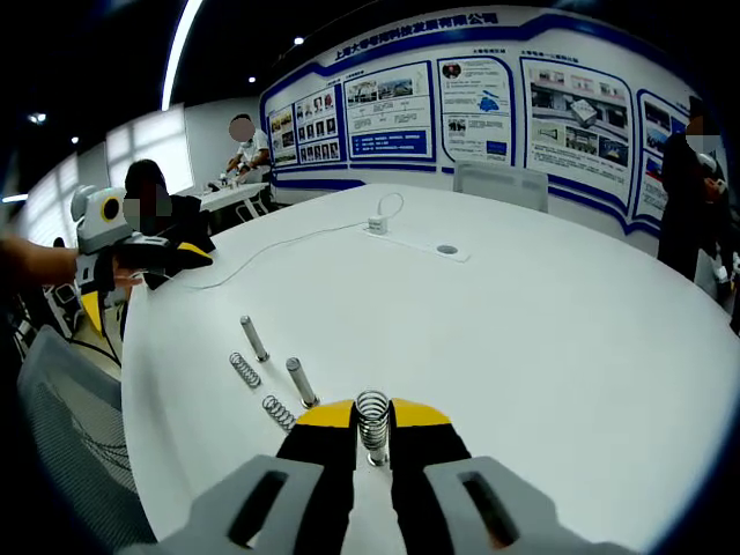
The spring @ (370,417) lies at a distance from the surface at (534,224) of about 725 millimeters.
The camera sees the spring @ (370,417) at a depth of 108 millimeters.
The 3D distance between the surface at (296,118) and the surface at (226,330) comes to 3848 millimeters.
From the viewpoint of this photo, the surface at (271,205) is 2475 millimeters away.
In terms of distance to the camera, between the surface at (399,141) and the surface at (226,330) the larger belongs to the surface at (399,141).
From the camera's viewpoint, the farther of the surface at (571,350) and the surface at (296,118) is the surface at (296,118).
